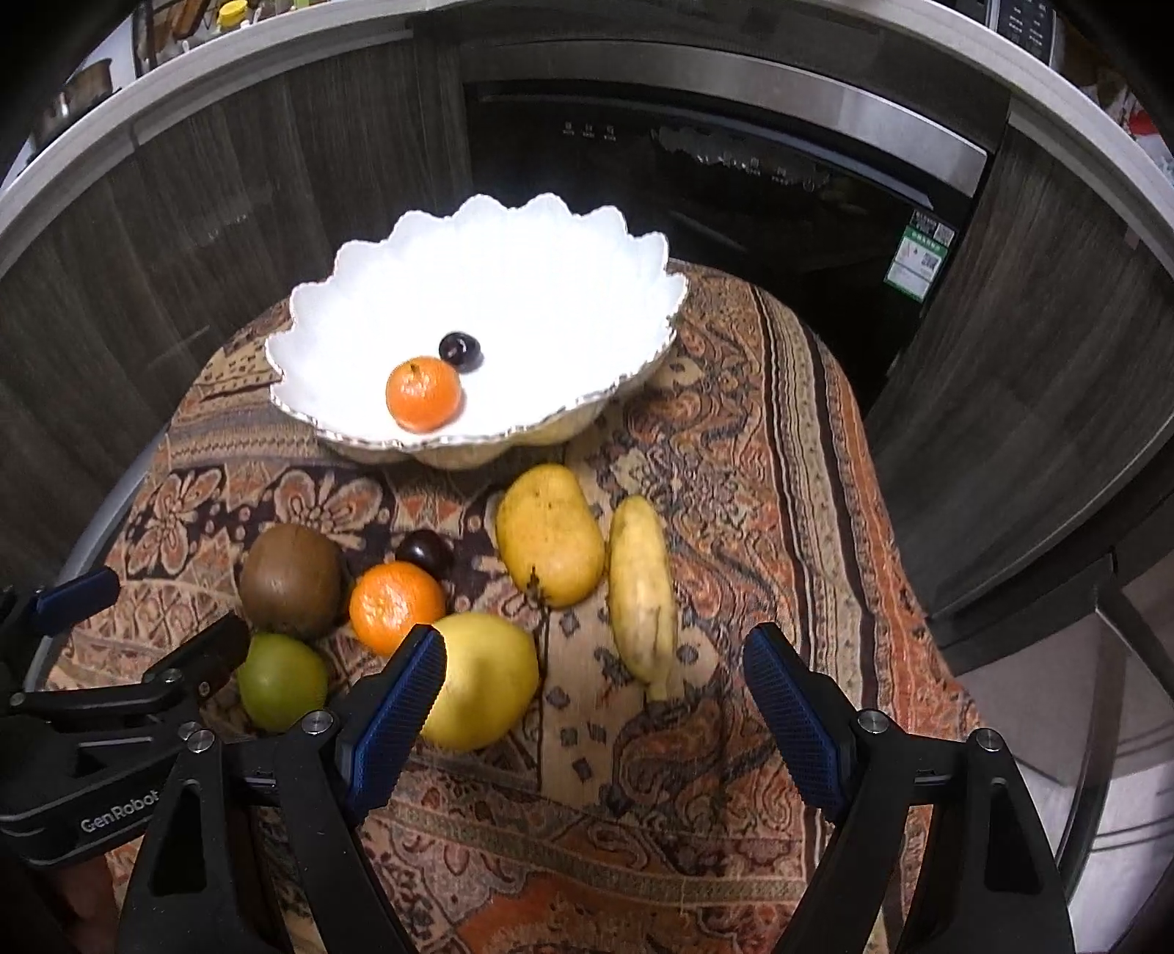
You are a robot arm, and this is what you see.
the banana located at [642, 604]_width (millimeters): 29
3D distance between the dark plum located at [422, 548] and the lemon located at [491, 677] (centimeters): 8
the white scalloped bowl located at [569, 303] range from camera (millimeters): 323
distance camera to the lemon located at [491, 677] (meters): 0.16
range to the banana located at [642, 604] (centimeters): 19
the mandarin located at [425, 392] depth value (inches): 10
